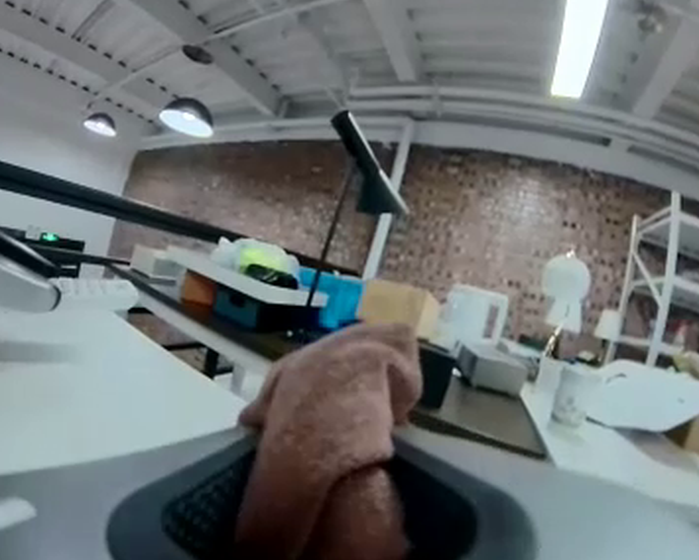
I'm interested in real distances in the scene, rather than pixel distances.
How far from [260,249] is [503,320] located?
2.564 ft

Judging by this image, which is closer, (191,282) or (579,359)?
(191,282)

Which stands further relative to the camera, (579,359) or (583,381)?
(579,359)

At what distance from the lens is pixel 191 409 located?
229 millimetres

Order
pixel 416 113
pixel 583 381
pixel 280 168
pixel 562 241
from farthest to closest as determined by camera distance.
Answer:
pixel 280 168
pixel 416 113
pixel 562 241
pixel 583 381

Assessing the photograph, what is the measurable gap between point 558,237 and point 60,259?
10.032 ft

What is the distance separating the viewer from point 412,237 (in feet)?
8.77

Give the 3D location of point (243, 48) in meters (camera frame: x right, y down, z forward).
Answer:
(-1.071, -2.453, 2.548)

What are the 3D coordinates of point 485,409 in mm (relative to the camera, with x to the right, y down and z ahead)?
(238, 221, 472)

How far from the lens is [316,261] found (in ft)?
6.75

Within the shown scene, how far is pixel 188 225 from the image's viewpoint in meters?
1.12

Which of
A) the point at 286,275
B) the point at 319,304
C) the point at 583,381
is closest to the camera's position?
the point at 583,381

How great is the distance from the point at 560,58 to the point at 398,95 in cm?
150.9

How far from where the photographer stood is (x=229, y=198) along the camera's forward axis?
367.7 cm

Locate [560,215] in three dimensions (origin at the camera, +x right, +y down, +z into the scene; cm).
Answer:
(175.2, -52.7, 219.7)

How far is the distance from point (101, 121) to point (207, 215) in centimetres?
236.7

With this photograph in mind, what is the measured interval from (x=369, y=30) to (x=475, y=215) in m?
1.81

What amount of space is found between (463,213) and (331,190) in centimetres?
136.4

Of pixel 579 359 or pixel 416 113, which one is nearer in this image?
pixel 579 359

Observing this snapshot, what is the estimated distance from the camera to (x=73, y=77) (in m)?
3.20

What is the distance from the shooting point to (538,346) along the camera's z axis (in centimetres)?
177.1

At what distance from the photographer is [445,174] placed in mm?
2609

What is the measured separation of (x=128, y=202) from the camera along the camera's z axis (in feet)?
2.84
